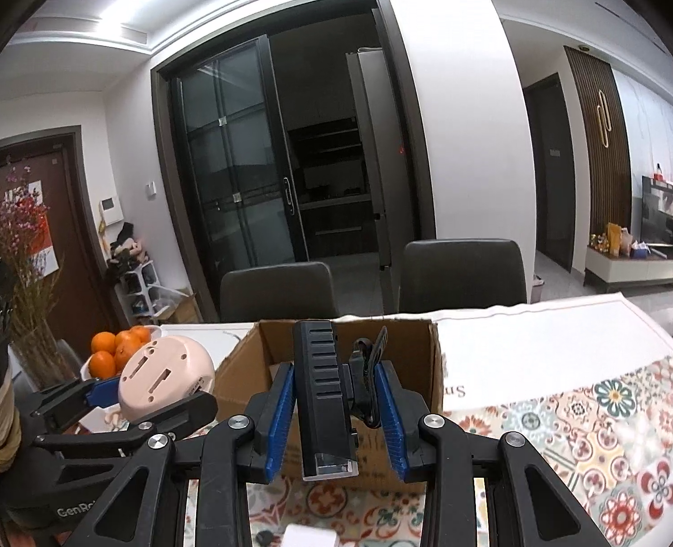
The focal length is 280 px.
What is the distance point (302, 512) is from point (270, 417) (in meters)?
0.268

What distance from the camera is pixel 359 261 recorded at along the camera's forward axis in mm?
3291

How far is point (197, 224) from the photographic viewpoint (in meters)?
1.647

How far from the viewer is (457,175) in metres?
1.201

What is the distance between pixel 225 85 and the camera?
1307 millimetres

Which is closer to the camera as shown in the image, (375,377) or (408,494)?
(375,377)

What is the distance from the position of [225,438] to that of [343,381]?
0.171 feet

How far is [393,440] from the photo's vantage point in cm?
7.3

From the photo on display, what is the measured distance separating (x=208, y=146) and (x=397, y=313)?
5.396 ft

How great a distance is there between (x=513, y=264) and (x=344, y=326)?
614 millimetres

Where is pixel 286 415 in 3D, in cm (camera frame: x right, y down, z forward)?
(-1.8, 5.0, 8.7)

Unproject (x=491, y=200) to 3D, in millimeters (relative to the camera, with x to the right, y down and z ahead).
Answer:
(772, -380, 1209)

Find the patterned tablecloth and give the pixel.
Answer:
(600, 438)

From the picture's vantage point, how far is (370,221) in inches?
130.79

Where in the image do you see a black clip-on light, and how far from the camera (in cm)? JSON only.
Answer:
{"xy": [324, 393], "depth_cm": 9.6}

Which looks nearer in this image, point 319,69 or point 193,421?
point 193,421

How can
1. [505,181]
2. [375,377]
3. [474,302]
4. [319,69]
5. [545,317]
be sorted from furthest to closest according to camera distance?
1. [319,69]
2. [505,181]
3. [474,302]
4. [545,317]
5. [375,377]

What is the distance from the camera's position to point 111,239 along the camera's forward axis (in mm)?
1535

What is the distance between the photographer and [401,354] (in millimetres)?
323
